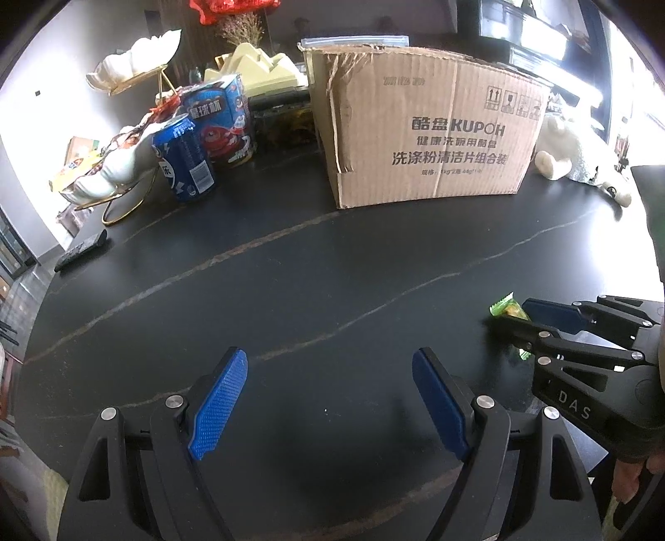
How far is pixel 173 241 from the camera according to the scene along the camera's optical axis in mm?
251

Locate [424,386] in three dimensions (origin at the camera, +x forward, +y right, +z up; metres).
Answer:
(0.100, 0.042, -0.045)

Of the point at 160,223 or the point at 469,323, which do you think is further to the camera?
the point at 160,223

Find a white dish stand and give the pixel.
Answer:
(112, 175)

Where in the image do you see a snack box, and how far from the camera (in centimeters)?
[227, 121], 27.9 centimeters

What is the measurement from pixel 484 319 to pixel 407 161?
149 mm

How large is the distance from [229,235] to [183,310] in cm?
9.0

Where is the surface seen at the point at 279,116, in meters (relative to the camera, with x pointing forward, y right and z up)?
(0.306, -0.071, 0.238)

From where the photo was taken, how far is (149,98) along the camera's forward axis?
72.40 inches

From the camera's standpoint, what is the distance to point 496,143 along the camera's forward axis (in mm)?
187

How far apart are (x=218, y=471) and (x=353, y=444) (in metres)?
0.089

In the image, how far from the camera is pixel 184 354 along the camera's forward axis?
17.0cm

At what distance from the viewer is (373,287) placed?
18.9cm

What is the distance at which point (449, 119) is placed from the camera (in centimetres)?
16.9

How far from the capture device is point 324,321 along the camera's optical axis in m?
0.177

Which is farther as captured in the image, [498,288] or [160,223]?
[160,223]

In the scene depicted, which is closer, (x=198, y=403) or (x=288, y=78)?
(x=198, y=403)

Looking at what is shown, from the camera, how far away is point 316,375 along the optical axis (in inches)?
6.12

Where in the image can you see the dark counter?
(291,266)

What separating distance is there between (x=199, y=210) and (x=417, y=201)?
255 mm

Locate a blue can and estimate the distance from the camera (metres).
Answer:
(185, 160), 0.246 metres
